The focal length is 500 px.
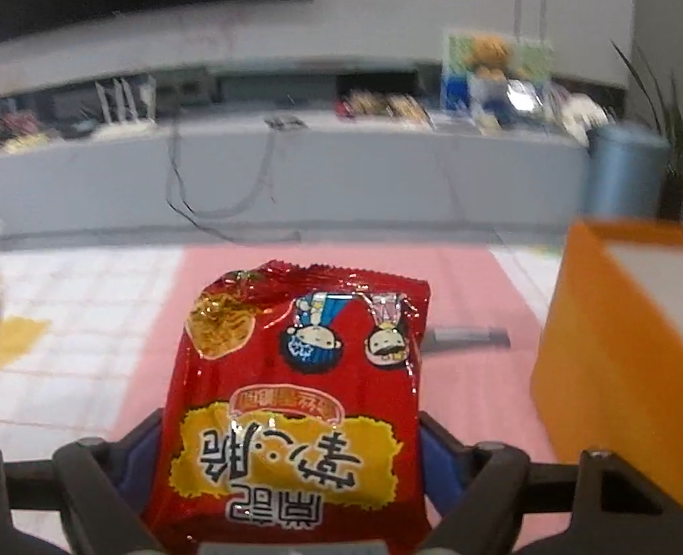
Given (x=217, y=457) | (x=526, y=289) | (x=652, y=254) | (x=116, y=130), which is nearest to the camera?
(x=217, y=457)

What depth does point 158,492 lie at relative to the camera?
10.0 centimetres

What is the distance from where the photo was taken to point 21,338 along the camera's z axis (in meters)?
0.315

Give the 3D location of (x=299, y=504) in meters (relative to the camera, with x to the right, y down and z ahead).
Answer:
(-0.009, 0.049, 0.100)

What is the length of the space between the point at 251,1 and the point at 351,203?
688 mm

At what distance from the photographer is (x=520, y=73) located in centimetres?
147.8

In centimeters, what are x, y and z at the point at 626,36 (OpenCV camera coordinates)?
(103.9, -86.7, 142.2)

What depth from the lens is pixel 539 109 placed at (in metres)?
1.445

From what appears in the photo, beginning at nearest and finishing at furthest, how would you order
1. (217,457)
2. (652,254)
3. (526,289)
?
(217,457)
(652,254)
(526,289)

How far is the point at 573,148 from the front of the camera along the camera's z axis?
136.4 centimetres

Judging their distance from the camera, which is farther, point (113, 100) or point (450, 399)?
point (113, 100)

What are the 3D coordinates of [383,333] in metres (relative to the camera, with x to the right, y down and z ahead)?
(0.011, 0.014, 0.127)

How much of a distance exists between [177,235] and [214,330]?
4.562 ft

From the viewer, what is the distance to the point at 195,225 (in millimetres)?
1460

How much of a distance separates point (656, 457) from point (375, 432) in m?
0.112

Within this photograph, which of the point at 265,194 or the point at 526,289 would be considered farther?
the point at 265,194

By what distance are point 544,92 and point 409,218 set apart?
2.107 feet

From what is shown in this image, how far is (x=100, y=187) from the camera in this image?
1.382 metres

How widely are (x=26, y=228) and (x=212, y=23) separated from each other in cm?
91.3

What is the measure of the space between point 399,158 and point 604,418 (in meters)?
1.274

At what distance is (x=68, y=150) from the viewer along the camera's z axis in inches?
51.91

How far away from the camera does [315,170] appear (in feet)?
4.598

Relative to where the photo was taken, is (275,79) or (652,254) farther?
(275,79)
